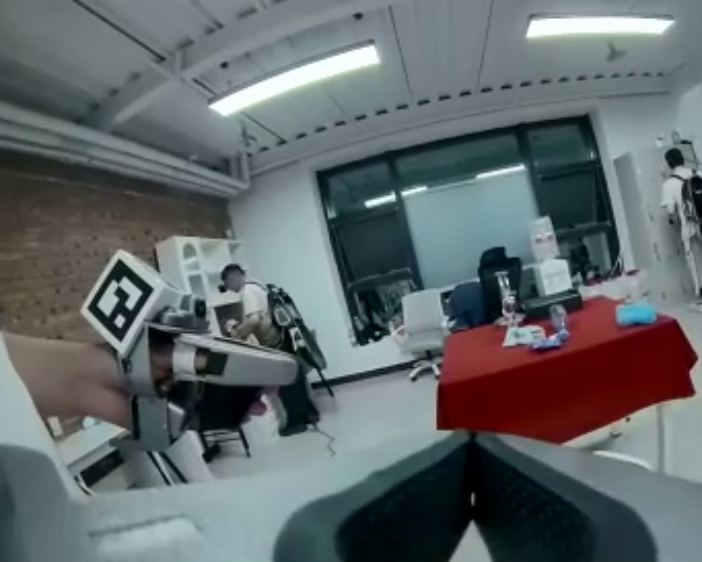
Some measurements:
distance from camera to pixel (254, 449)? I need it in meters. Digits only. 2.75
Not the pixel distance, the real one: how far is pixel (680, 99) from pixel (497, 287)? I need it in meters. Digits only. 3.76
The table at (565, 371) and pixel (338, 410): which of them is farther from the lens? pixel (338, 410)
